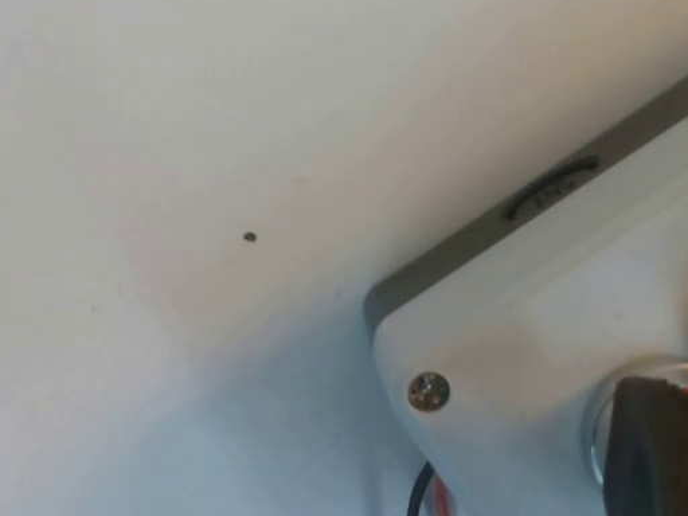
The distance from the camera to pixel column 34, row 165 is 19cm.
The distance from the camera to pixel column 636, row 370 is 13cm.
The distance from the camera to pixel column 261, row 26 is 19cm.
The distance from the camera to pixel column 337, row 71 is 19cm.
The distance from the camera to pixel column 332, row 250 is 19cm.
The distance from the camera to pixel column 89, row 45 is 19cm.
